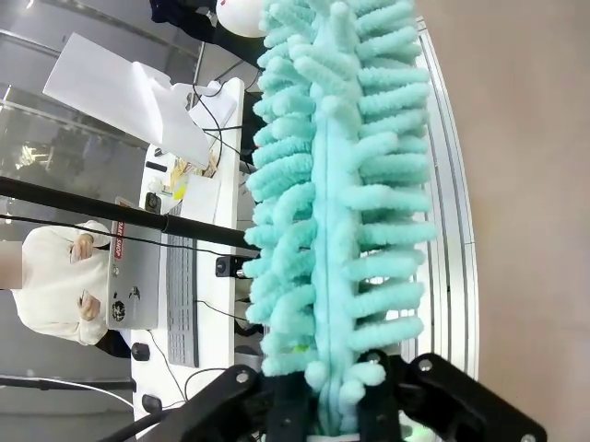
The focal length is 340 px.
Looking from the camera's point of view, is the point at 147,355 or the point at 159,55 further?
the point at 159,55

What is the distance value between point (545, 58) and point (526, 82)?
4.7 cm

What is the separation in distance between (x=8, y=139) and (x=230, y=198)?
228.0cm

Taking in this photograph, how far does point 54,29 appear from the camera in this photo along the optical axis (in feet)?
6.64

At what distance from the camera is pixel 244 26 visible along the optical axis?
0.39m

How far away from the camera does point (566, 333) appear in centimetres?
24.1

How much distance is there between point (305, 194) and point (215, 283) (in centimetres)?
64.4

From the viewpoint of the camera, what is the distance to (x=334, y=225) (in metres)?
0.10

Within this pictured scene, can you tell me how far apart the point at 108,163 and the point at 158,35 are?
57.47 inches

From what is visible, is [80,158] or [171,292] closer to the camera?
[171,292]

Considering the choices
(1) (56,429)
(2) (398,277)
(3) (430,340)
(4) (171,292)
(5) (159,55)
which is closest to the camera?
(2) (398,277)

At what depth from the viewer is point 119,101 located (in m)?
0.55

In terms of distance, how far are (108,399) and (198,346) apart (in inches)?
66.01

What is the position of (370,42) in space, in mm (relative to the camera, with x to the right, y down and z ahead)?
(27, -63, 98)

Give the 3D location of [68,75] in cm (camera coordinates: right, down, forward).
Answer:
(-39.2, -27.7, 46.1)

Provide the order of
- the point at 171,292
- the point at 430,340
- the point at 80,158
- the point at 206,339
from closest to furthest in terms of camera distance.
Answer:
the point at 430,340
the point at 206,339
the point at 171,292
the point at 80,158

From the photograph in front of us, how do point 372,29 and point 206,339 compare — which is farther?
point 206,339

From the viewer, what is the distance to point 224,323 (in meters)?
0.67

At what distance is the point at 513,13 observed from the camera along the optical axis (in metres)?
0.31

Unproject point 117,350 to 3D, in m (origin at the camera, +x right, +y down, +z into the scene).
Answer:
(-0.756, 0.527, 1.287)

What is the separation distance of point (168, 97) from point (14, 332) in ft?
6.14

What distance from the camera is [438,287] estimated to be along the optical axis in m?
0.36

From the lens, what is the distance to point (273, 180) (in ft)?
0.36
